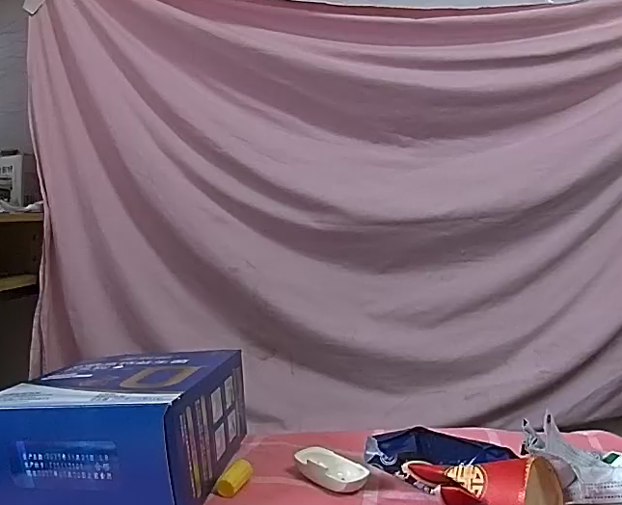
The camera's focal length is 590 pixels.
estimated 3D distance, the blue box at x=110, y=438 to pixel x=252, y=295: 901 mm.
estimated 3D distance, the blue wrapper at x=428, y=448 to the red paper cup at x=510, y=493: 95 mm.
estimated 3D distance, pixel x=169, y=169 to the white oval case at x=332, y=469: 957 mm.
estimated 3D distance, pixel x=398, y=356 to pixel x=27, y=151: 965 mm.
